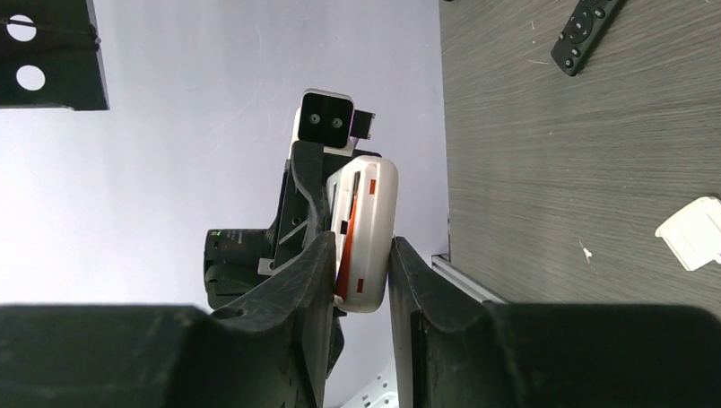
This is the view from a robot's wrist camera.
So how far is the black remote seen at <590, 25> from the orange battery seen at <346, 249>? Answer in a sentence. The straight-line distance between the black remote seen at <590, 25> and the orange battery seen at <346, 249> is 32 centimetres.
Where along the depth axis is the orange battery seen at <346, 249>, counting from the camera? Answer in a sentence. Measured from the camera, the orange battery seen at <346, 249> is 13 centimetres away.
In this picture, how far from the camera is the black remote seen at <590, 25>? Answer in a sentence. In camera coordinates, the black remote seen at <590, 25> has a depth of 32 centimetres.
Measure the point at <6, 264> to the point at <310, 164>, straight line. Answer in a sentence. The direct distance between the point at <6, 264> and the point at <310, 164> works out to 65 centimetres.
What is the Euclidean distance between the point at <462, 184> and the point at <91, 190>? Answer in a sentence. The segment joining the point at <462, 184> and the point at <91, 190> has a length of 60 centimetres.
